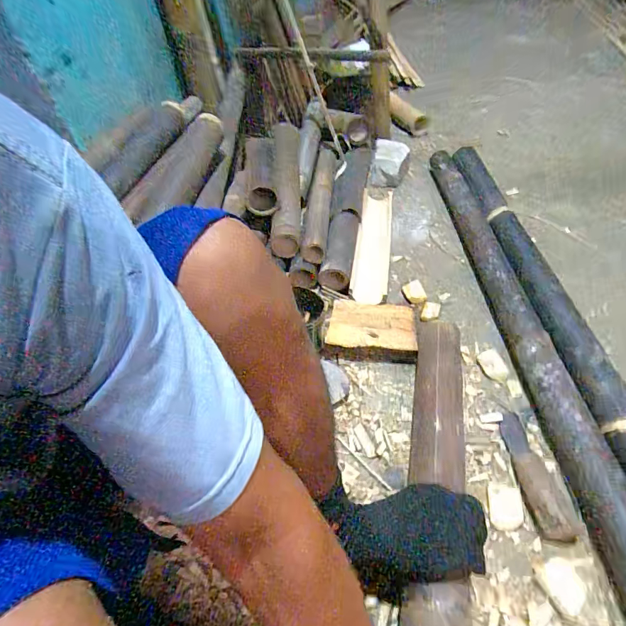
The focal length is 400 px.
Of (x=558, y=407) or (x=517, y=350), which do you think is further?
(x=517, y=350)

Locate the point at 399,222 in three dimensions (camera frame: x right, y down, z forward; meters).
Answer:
(0.228, -0.238, 1.051)

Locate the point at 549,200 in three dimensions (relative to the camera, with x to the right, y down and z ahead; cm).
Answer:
(60.6, -28.8, 102.5)

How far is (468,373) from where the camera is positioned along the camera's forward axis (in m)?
0.722

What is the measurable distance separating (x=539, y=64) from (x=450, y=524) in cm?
131.1

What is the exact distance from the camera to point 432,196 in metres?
1.068

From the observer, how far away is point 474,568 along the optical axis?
44.8 cm

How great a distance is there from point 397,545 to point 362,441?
0.187 meters

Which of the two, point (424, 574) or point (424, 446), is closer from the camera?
point (424, 574)

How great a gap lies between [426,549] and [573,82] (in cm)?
137.2

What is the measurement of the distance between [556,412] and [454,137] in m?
1.068

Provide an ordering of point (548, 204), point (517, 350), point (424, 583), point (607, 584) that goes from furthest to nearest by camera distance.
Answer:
point (548, 204)
point (517, 350)
point (607, 584)
point (424, 583)

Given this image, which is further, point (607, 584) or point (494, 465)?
point (494, 465)

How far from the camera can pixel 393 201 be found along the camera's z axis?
109.0 cm

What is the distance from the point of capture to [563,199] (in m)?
1.026

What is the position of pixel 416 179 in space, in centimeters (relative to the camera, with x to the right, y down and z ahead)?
(28.7, -36.7, 110.4)

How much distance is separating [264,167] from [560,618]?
103.0 centimetres

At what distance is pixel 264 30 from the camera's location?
1061 mm

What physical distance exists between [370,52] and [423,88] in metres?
0.492

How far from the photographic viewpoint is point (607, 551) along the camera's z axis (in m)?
0.507

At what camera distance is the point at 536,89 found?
1.220 meters

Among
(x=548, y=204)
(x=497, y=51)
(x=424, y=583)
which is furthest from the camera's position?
(x=497, y=51)

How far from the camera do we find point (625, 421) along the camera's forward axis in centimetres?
56.9
